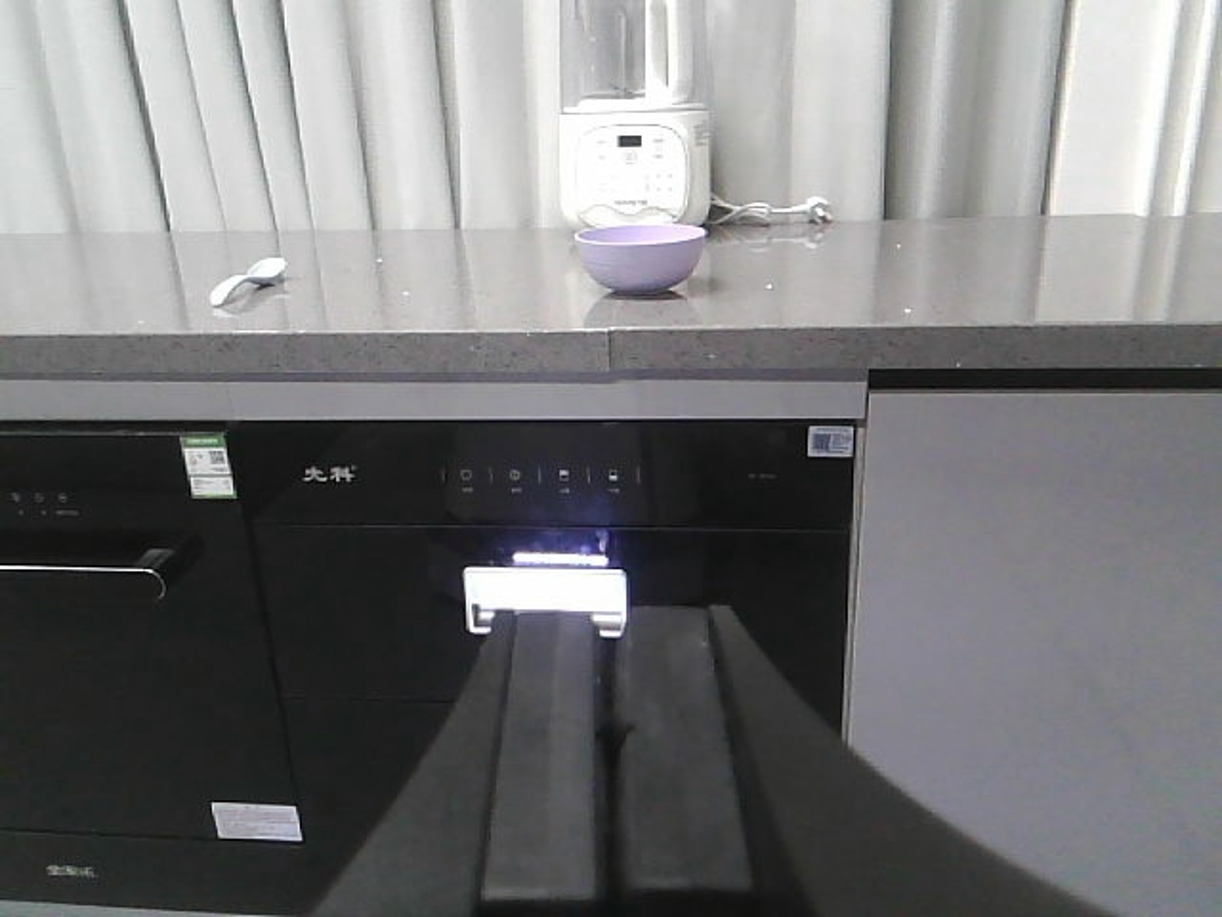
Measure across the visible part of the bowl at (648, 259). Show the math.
Real size ≈ 11.8 cm
Edge pixels: (581, 259), (699, 259)
Apparent size = 699 − 581 = 118 px
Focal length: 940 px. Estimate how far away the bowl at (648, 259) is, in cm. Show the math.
Depth = focal length × real size ÷ apparent size = 940 × 11.8 ÷ 118 = 94.0 cm
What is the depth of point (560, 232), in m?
1.389
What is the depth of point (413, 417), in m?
0.896
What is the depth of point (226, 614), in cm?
98.9
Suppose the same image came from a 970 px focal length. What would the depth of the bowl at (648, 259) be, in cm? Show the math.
Depth = focal length × real size ÷ apparent size = 970 × 11.8 ÷ 118 = 97.0 cm
